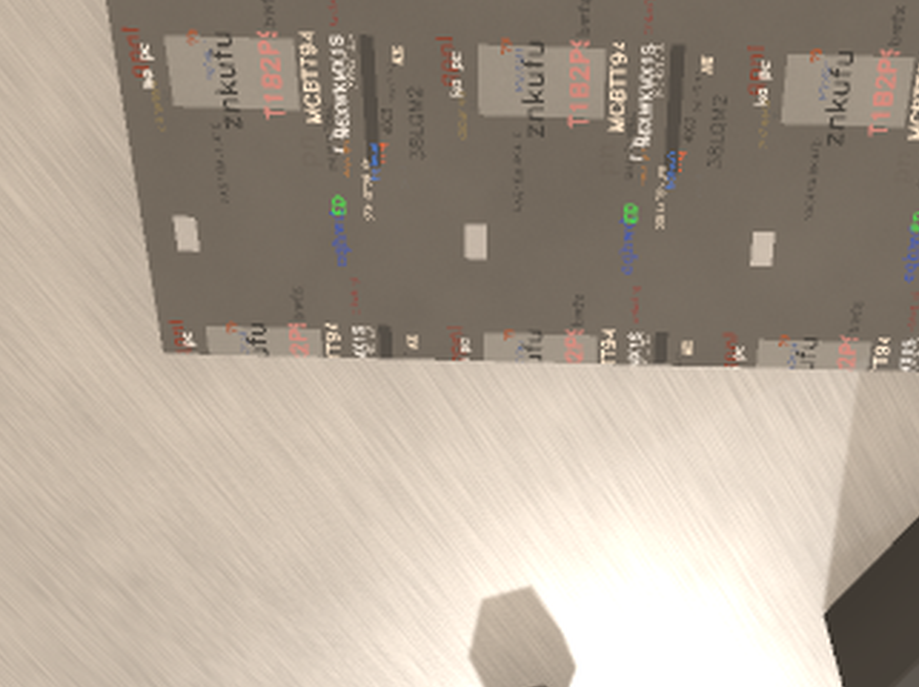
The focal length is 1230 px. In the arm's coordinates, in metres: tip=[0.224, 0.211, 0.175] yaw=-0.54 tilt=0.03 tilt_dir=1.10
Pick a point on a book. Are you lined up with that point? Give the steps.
Book: pixel (574, 161)
Going straight down, the gripper lands at: (592, 99)
Error right in the image ≈ -0.004 m
Error up in the image ≈ -0.014 m
Image right, in the arm's axes = (cos(yaw), sin(yaw)) = (cos(-0.54), sin(-0.54)) = (0.858, -0.514)
Image up, in the arm's axes = (-sin(yaw), cos(yaw)) = (0.514, 0.858)
Move = error right × image right + error up × image up = -0.004 × (0.858, -0.514) + (-0.014) × (0.514, 0.858) = (-0.011, -0.010) m
Target = tip + move = (0.224, 0.211) + (-0.011, -0.010) = (0.213, 0.201) m
Distance to move = √((-0.011)² + (-0.010)²) = 0.015 m
Lined up (within 0.02 m)? 0.015 < 0.02, so yes
